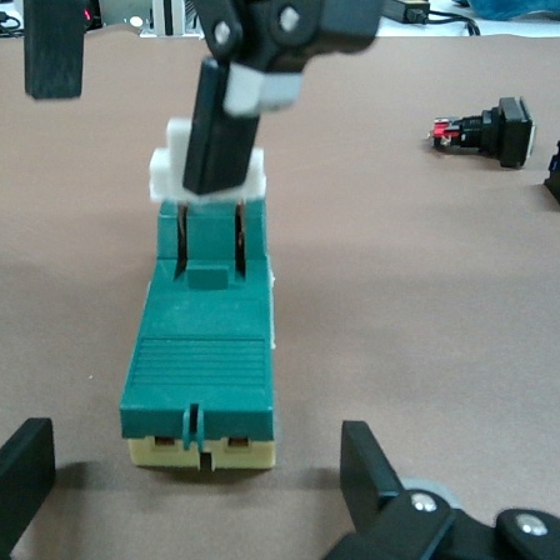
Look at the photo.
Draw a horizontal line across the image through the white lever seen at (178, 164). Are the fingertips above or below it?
below
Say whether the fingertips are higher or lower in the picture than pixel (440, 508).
higher
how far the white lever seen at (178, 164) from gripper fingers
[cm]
around 9.8 centimetres
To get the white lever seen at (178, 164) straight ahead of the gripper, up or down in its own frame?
up
